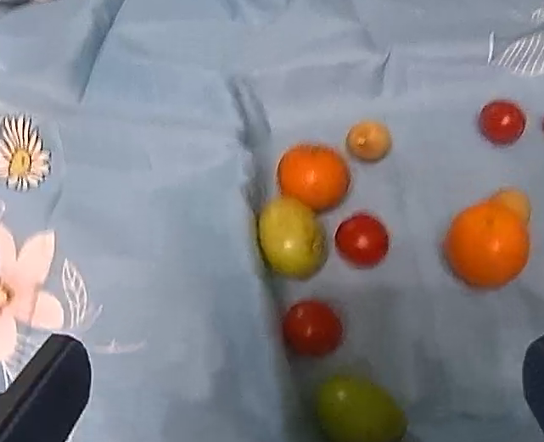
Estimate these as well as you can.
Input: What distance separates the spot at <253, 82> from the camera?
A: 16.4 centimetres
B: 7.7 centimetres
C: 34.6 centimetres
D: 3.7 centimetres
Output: C
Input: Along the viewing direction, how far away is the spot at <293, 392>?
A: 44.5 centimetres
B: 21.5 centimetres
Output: B
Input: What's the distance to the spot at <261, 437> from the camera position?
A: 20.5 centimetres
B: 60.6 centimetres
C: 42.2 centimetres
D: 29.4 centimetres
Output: A
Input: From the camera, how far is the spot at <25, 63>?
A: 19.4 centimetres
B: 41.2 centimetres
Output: B
